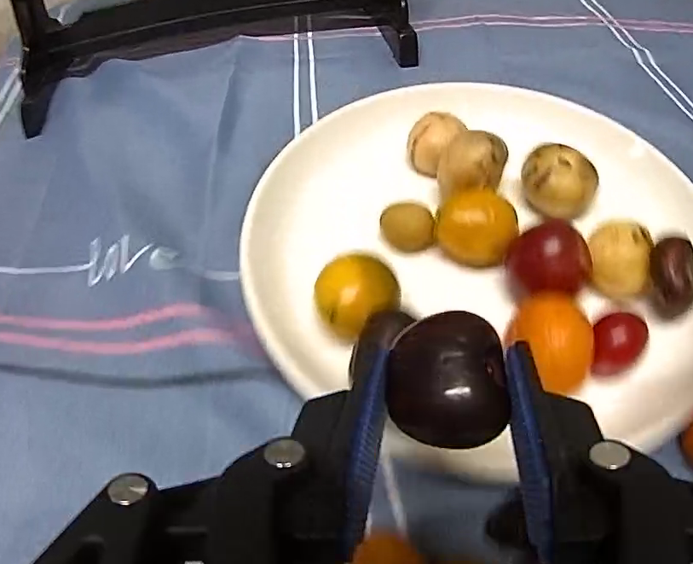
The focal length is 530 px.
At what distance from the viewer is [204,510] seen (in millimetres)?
77

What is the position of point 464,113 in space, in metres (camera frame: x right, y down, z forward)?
(0.075, -0.110, 0.324)

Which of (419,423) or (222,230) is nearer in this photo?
(419,423)

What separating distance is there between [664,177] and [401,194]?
0.533 ft

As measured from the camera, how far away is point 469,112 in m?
0.324

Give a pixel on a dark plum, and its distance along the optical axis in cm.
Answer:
(449, 378), 10.7 cm

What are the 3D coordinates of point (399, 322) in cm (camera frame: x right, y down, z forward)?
(2.1, 1.6, 20.6)

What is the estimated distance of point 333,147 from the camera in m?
0.303

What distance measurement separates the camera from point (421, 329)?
118 mm

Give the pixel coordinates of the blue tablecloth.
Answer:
(61, 363)

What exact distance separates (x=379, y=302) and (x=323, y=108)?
20.8 centimetres

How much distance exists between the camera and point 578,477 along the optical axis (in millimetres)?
74

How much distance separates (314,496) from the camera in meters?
0.078

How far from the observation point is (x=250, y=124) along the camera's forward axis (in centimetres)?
36.1

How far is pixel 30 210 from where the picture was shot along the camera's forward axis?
1.036 feet

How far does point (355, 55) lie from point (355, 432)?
405 millimetres

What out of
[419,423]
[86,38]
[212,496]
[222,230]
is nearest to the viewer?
[212,496]

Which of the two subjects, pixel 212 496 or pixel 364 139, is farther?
pixel 364 139

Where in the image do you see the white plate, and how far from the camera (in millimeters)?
(308,227), 280 millimeters

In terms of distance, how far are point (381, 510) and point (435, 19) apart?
1.431ft
